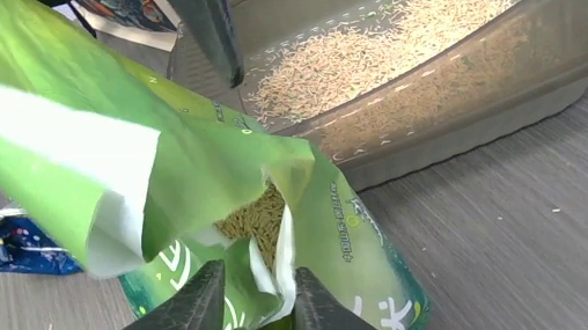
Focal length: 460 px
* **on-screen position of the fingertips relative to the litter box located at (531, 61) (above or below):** Below
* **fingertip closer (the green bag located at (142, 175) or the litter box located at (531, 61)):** The green bag
